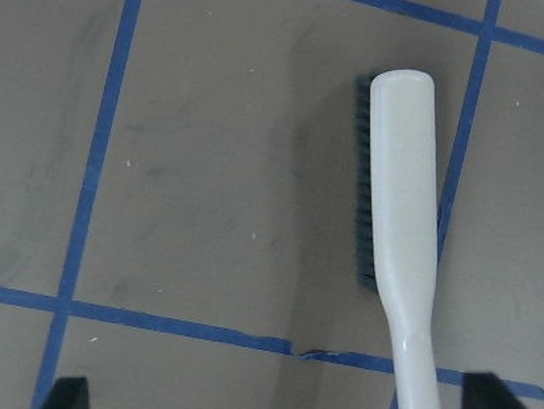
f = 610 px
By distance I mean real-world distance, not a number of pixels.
the spot at pixel 67,341 to the spot at pixel 235,279 dist: 11.4 centimeters
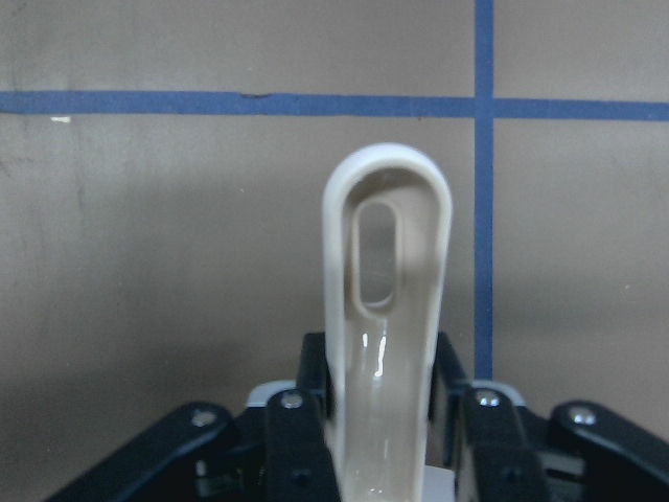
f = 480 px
the spot at pixel 233,152 to the spot at pixel 515,349 dist: 16.9 centimeters
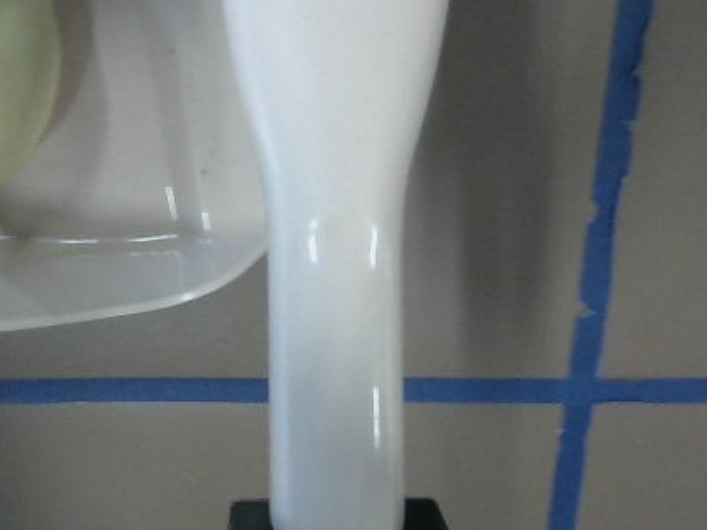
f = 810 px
the spot at pixel 378,219 to the spot at pixel 111,169 dist: 12.8 centimeters
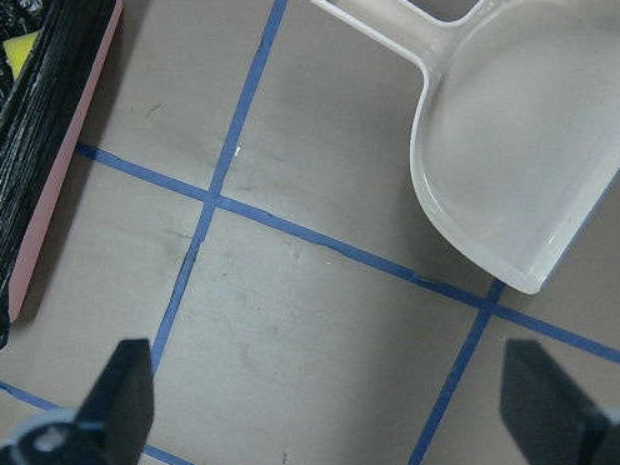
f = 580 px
the spot at pixel 489,243 to the spot at pixel 524,390 dist: 33.5 centimeters
